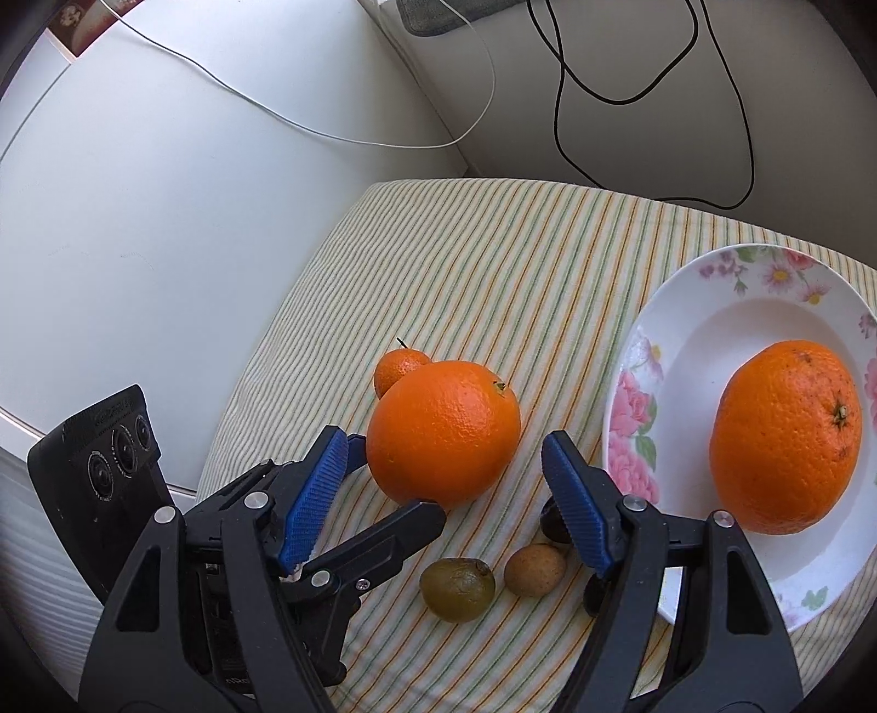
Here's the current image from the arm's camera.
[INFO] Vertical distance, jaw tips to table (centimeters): 4
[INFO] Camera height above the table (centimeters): 16
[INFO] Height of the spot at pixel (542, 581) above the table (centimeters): 2
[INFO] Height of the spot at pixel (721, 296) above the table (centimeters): 2
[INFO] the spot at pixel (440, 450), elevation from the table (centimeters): 5
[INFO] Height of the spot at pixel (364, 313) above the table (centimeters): 0
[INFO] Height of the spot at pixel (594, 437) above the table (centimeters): 0
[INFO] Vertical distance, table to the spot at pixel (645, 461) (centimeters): 2
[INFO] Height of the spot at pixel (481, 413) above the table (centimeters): 5
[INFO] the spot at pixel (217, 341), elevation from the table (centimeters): 4
